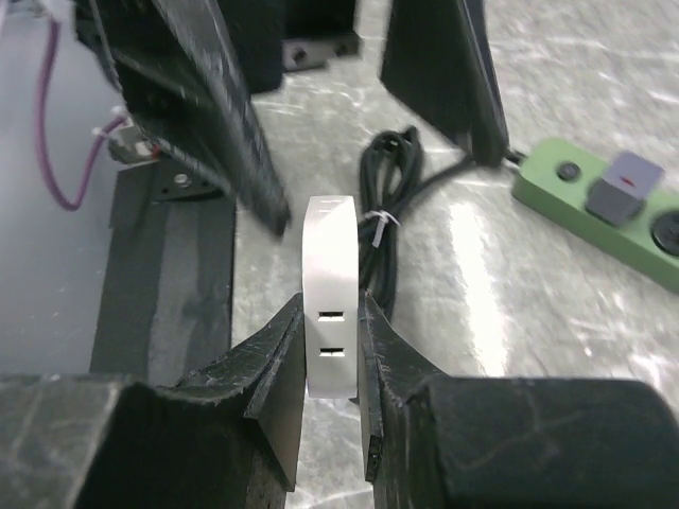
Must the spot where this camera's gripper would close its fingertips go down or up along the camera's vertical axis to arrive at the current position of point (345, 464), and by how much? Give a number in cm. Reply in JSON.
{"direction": "down", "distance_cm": 12.4}

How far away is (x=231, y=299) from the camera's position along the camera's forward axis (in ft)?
1.119

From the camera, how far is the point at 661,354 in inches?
10.52

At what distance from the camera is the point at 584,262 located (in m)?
0.300

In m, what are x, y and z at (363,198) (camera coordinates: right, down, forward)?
(0.013, -0.043, 0.340)

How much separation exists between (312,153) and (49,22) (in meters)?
0.454

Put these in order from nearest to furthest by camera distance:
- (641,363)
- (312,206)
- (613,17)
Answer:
(312,206)
(641,363)
(613,17)

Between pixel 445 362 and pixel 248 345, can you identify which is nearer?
pixel 248 345

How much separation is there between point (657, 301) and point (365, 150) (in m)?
0.242

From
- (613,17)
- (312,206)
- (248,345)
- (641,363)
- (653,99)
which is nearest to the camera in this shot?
(248,345)

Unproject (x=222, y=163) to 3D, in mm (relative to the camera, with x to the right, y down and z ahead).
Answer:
(-37, -26, 124)

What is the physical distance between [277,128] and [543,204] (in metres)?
0.252

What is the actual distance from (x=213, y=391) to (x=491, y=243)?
287mm

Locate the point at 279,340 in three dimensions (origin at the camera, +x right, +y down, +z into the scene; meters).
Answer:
(-0.016, 0.021, 0.100)

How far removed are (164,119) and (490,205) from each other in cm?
26.0

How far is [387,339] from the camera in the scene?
0.100m

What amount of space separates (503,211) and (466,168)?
1.97 inches

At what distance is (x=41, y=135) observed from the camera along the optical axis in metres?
0.456

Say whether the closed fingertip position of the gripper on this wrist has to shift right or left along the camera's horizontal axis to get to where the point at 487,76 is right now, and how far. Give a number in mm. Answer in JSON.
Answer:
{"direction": "right", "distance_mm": 50}

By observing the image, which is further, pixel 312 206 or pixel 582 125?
pixel 582 125

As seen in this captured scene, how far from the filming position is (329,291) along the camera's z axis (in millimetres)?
123

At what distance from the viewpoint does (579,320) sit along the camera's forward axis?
28.5 cm

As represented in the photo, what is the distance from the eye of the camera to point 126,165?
1.381 feet

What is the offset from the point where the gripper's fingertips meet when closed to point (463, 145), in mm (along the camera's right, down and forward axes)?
(47, -57, 0)

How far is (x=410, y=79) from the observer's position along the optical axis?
16.4 cm

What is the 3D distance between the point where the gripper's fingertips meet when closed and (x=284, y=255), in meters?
0.207

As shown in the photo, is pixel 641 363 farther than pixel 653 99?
No
